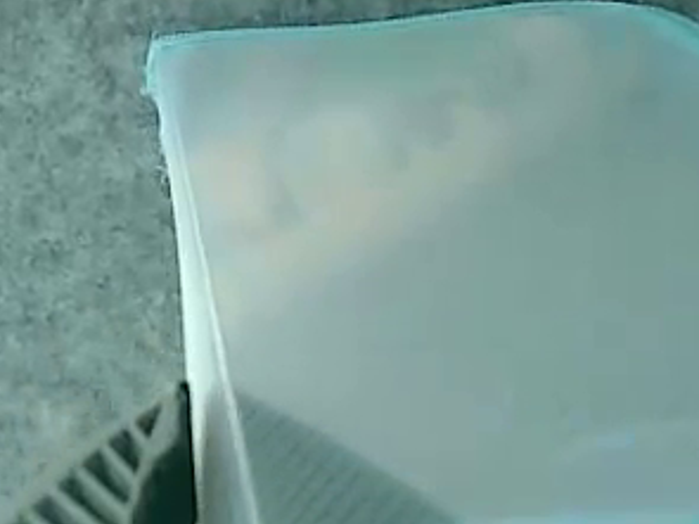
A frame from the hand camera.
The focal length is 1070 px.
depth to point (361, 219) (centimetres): 22.3
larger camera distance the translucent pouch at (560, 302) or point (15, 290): point (15, 290)
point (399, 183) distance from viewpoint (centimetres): 23.0
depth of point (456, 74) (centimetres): 23.8
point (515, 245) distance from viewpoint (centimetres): 22.0
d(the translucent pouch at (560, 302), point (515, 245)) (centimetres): 1.7
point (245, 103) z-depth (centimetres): 23.8
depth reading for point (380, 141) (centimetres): 23.4
